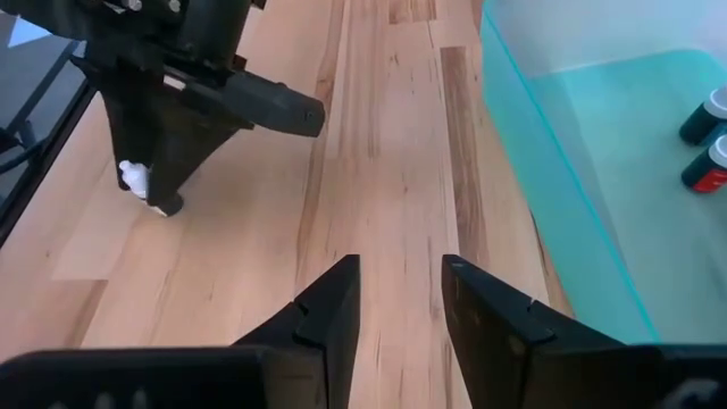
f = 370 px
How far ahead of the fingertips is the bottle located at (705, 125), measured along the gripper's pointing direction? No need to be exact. Approximately 12 centimetres.
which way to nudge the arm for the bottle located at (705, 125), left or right It's right for the bottle located at (705, 125).
